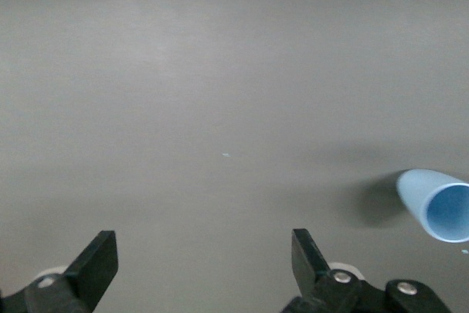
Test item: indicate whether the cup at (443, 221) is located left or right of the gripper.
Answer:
Right, judging by the image.
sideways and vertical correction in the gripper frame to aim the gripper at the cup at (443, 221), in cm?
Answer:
Shift 32.6 centimeters to the right and 8.4 centimeters down.
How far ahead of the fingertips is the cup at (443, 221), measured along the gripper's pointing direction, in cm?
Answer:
I'd say 25.7 centimeters.
